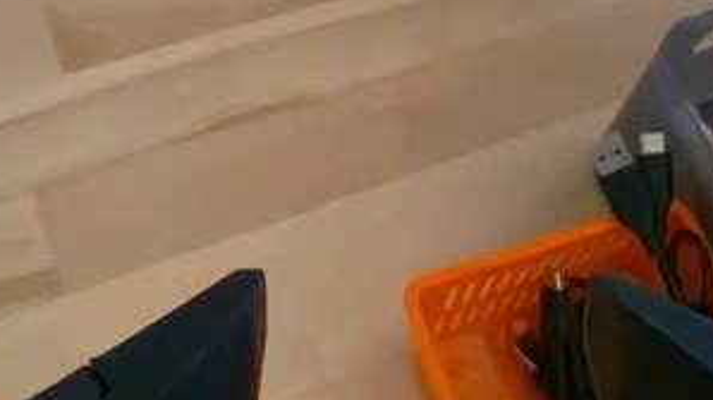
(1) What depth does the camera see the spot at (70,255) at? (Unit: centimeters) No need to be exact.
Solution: 30 cm or so.
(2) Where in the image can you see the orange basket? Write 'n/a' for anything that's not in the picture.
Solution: (510,379)
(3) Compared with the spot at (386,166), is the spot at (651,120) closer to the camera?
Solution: yes
